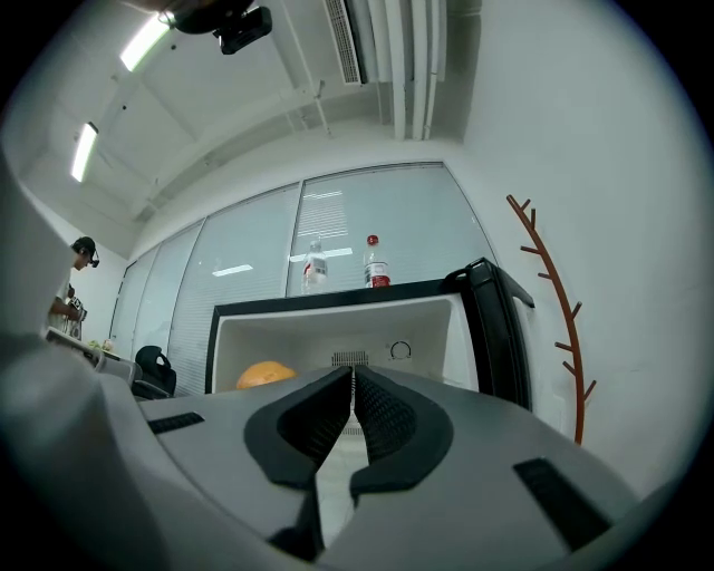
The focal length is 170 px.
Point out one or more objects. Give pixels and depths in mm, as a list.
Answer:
- bun (264,375): 176 mm

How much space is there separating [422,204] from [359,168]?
55.5 cm

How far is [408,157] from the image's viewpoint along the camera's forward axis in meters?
1.071

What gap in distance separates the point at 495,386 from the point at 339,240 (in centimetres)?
85.7

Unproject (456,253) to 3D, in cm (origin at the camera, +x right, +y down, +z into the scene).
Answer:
(49.7, -14.4, 75.8)

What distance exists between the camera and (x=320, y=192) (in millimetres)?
1065

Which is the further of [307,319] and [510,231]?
[510,231]

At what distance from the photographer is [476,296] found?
162mm

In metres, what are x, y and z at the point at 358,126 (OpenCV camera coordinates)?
(0.021, -1.647, 1.397)

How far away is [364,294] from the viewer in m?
0.218

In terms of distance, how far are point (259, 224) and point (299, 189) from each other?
1.271ft

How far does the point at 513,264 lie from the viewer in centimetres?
66.1

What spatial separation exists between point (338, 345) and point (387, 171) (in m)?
1.184

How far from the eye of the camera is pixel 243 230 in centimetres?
105.8

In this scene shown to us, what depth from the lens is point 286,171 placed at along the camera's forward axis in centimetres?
124.9

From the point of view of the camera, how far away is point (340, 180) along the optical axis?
42.74 inches

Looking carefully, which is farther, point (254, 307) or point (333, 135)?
point (333, 135)

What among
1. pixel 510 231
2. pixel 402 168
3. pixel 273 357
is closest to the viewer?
pixel 273 357
